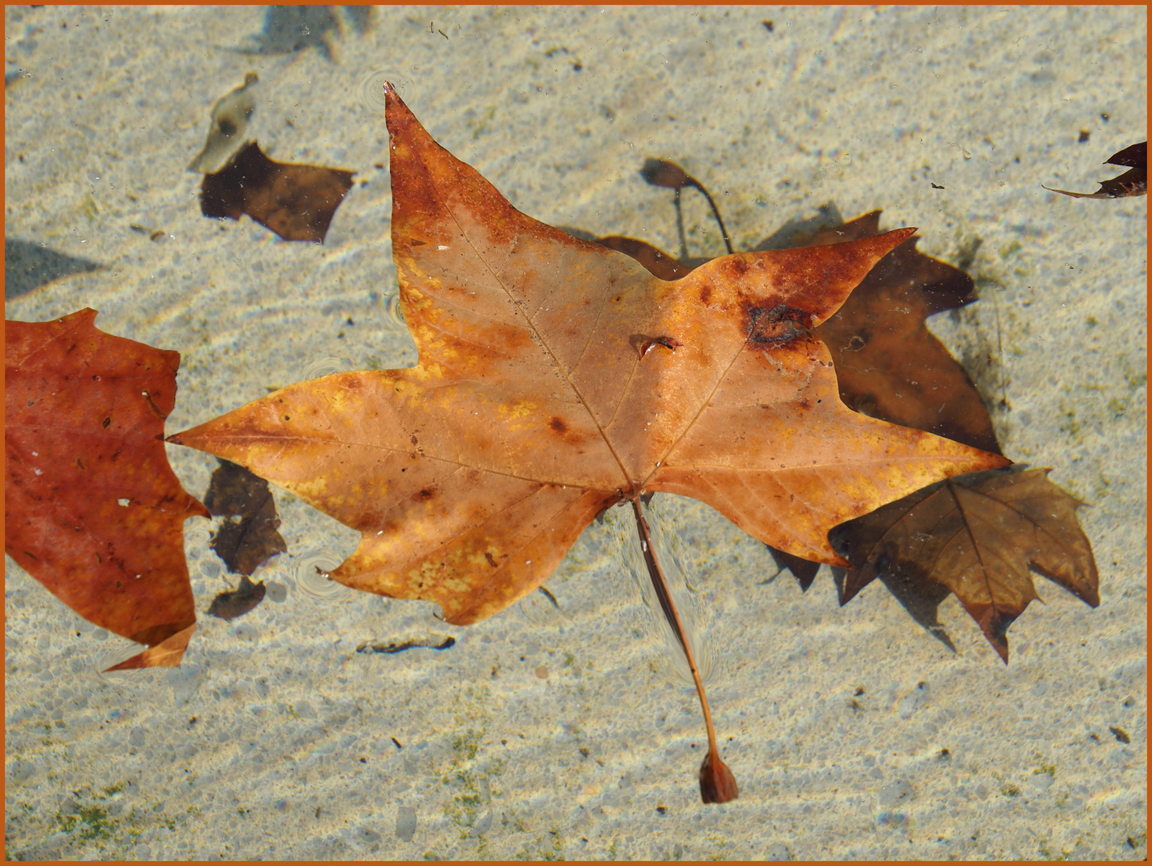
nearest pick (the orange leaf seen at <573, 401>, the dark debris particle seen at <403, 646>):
orange leaf
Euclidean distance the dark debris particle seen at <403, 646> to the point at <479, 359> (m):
0.086
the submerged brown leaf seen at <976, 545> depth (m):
0.191
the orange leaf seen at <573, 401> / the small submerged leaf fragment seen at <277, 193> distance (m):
0.100
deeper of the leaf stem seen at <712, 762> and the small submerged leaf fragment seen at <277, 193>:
small submerged leaf fragment
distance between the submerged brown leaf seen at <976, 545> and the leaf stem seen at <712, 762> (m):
0.080
